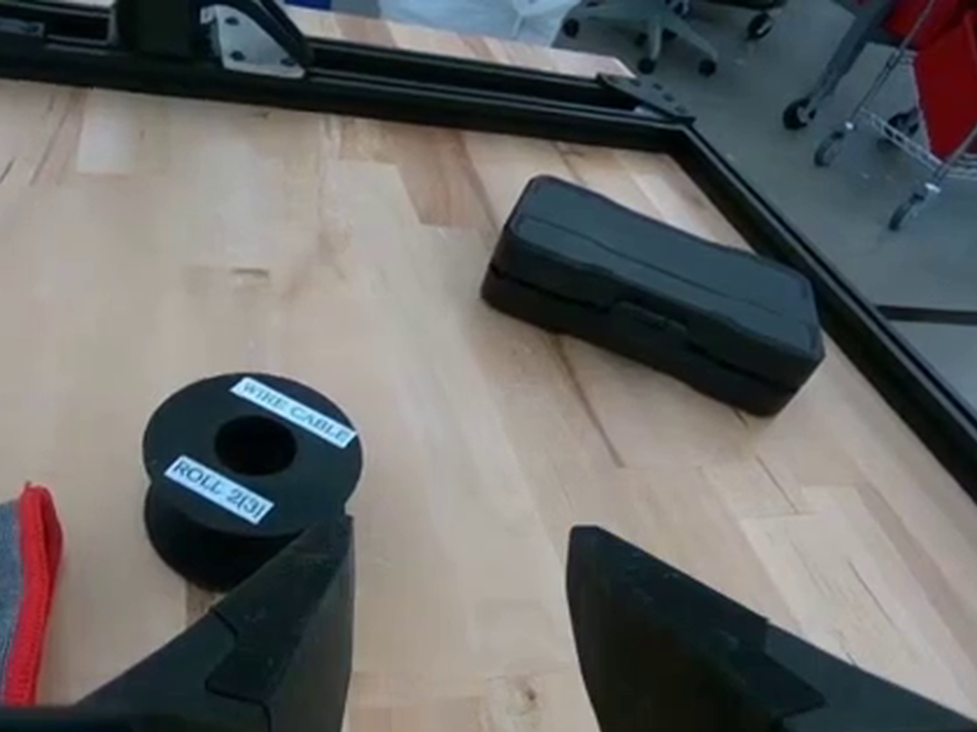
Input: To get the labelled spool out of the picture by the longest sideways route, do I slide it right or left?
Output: Right
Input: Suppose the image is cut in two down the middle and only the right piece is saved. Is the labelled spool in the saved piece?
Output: No
